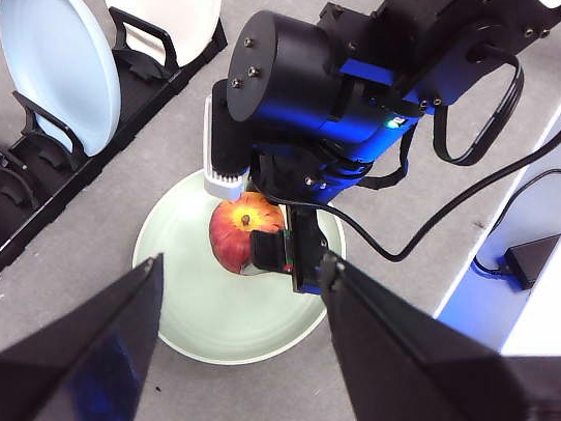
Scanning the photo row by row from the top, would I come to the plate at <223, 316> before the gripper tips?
No.
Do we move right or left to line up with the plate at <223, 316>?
left
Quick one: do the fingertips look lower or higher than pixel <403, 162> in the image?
The fingertips are lower in the image.
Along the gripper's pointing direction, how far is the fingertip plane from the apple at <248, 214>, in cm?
Close to 20.4 cm.
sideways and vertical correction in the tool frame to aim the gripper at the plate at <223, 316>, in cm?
The gripper should go 1.9 cm left and 20.1 cm down.
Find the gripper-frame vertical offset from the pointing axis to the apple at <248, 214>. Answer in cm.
It's 8.0 cm down in the gripper's frame.
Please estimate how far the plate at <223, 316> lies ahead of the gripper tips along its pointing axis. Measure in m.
Close to 0.242 m.
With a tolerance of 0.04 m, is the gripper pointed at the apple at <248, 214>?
no
